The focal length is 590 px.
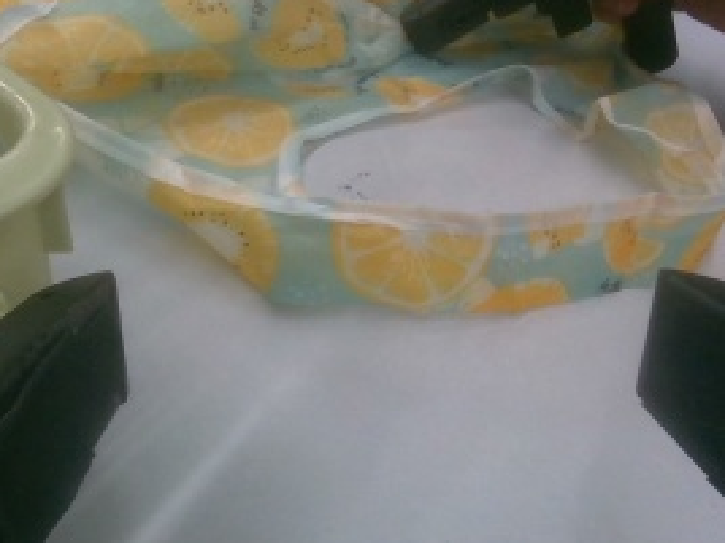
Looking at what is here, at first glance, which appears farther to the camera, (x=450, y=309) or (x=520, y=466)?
(x=450, y=309)

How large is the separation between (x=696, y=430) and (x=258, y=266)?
12.4 cm

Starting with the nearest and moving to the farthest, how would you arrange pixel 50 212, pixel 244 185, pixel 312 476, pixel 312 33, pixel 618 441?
pixel 50 212 → pixel 312 476 → pixel 618 441 → pixel 244 185 → pixel 312 33

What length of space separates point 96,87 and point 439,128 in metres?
0.147

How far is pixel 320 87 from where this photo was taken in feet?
0.865

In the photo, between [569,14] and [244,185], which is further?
[569,14]

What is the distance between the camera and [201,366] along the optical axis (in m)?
0.163

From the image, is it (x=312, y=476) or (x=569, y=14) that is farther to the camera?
(x=569, y=14)

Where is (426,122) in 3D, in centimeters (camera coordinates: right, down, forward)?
(2.8, -6.7, 26.7)

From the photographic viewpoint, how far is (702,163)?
24.4cm

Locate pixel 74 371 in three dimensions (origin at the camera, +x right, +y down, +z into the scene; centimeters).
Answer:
(-3.6, 1.3, 7.2)

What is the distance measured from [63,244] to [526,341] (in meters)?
0.146

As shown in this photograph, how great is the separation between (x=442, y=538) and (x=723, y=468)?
0.084 m

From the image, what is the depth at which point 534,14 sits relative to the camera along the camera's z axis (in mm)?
316

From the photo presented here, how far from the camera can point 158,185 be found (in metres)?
0.178

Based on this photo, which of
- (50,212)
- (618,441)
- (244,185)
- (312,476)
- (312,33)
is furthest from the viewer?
(312,33)

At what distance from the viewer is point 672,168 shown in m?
0.254

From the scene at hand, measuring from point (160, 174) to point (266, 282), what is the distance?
47 millimetres

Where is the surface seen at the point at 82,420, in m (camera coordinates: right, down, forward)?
(-0.036, 0.019, 0.074)

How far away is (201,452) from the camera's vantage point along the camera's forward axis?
0.483ft

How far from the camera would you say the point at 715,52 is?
40.4cm

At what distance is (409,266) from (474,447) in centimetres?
5.6

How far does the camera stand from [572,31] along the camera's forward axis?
0.300m
